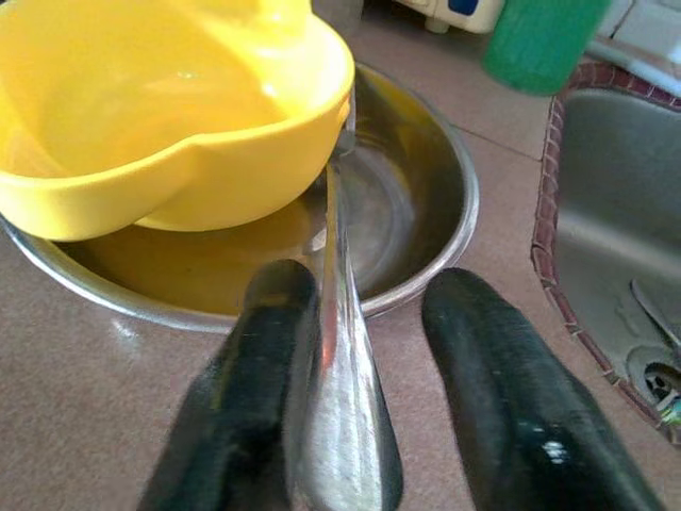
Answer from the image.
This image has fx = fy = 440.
**Can you estimate how far the metal utensil handle seen at <342, 427> is from the shallow steel bowl seen at <442, 230>?**
Straight line: 3.9 in.

**What's the front-to-back distance from the metal utensil handle seen at <342, 427> to the yellow plastic bowl seen at <160, 116>, relative to the camera?**
Depth difference is 3.5 in.

**If I'm looking through this camera, how far away is the shallow steel bowl seen at <442, 230>?**
The depth is 6.3 in.

**depth of the surface at <415, 20>**
Estimated at 13.1 in.

**Determine the distance from the surface at <441, 169> to the surface at <507, 371>.**
5.0 in

